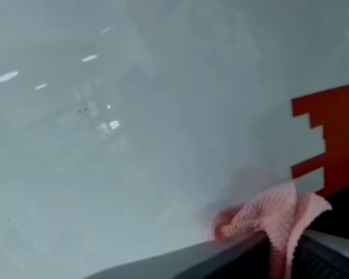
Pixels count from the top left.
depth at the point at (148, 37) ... 0.08 meters
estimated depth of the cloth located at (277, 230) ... 0.09 meters
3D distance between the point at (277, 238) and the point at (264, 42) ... 0.10 meters
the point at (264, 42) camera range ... 0.08 meters
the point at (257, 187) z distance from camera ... 0.11 meters
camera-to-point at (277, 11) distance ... 0.07 meters
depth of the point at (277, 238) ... 0.09 meters
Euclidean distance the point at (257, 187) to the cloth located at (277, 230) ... 0.03 meters
